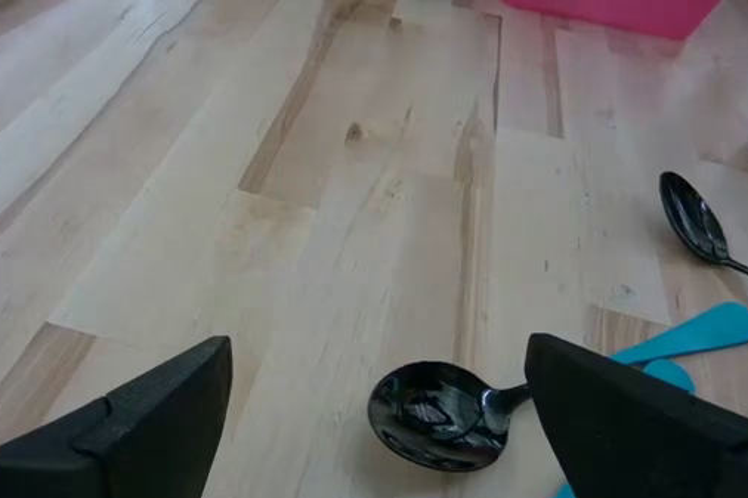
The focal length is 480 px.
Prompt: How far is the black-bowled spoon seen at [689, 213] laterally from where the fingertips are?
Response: 6.8 inches right to line up with the black-bowled spoon seen at [689, 213].

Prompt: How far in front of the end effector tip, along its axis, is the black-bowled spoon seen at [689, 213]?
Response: That'd be 5.7 inches.

